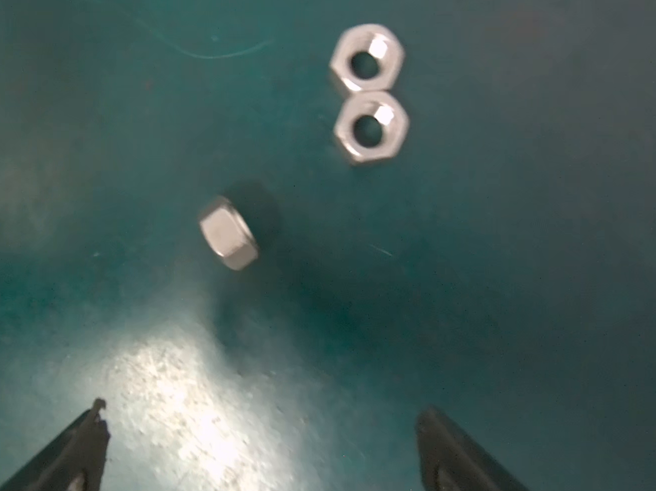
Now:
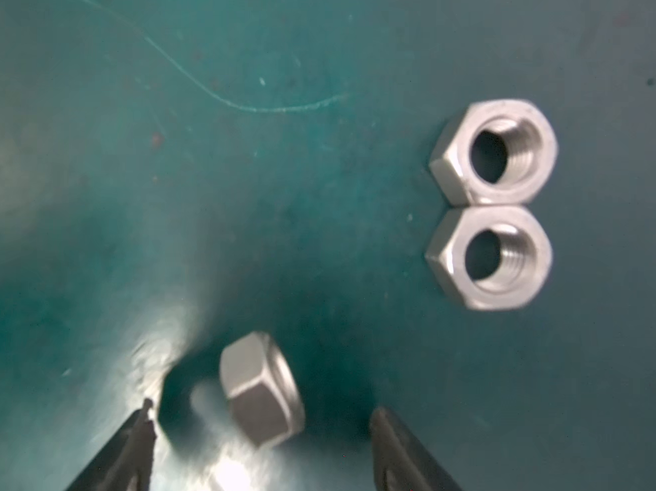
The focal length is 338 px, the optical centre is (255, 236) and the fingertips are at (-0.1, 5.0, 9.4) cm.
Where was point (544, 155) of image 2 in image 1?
[393, 56]
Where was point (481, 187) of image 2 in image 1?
[356, 82]
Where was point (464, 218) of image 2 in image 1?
[347, 104]
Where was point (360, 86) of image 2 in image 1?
[280, 33]
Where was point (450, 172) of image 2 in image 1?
[337, 77]
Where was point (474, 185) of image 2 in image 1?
[352, 82]
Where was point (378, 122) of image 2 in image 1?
[294, 54]
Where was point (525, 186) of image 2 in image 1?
[384, 77]
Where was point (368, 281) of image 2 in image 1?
[298, 164]
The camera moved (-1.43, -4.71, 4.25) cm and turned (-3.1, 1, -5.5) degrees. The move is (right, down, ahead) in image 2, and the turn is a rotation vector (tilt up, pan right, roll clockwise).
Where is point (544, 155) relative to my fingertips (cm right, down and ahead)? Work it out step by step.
Same point in image 1: (393, 56)
Lens distortion: small
With the camera's turn undone = (393, 56) rotated by (3.1, -1, 5.5) degrees = (408, 48)
Parallax in x = 408 - 544 = -136 px
Pixels from centre = 408 - 255 = 153 px
Depth = (focal length · move right - pixels from centre · move ahead) / parallax = (338 · (-1.43) - 153 · 4.25) / (-136) = (-483.34 - 650.25) / (-136) = -1133.59 / (-136) = 8.3 cm
Right of the camera = (x - centre x) · depth / focal length = (544 - 255) · 8.3 / 338 = 7.1 cm
Down from the camera = (y - centre y) · depth / focal length = (155 - 236) · 8.3 / 338 = -2.0 cm
Offset = (right, down, depth) - fingertips = (7.1, -2.0, 8.3) - (-0.1, 5.0, 9.4) = (7.2, -7.0, -1.1) cm
Would closing now pinch that exact spot? no
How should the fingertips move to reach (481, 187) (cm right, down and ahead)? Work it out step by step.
Same point in image 1: (356, 82)
Lens distortion: small, but non-square pixels can throw off triangulation
Depth ≈ 8.4 cm
Right of the camera = (x - centre x) · depth / focal length = (481 - 255) · 8.4 / 338 = 5.6 cm
Down from the camera = (y - centre y) · depth / focal length = (187 - 236) · 8.4 / 338 = -1.2 cm
Offset = (right, down, depth) - fingertips = (5.6, -1.2, 8.4) - (-0.1, 5.0, 9.4) = (5.7, -6.2, -1.0) cm
Would closing now pinch that exact spot? no
